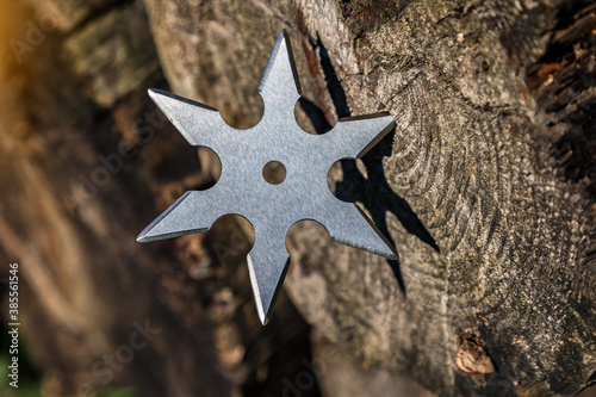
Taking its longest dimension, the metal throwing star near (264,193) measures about 3.9 in.
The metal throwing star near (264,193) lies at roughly 8.4 in from the camera.
